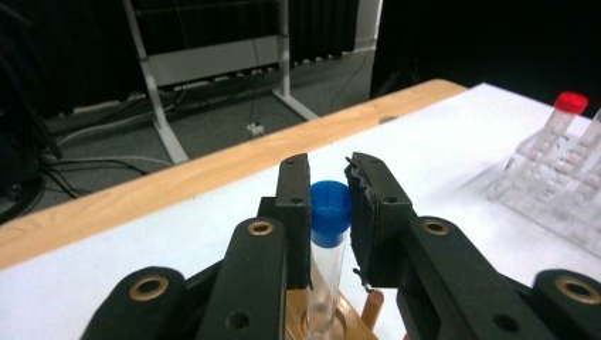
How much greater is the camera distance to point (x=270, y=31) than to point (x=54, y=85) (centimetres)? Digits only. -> 36.4
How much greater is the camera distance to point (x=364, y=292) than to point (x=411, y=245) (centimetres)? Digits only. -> 18.9
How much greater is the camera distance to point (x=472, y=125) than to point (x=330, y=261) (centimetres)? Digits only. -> 38.4
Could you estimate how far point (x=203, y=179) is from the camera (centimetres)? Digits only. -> 40.2
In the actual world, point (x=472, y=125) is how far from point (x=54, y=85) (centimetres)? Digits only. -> 206.9
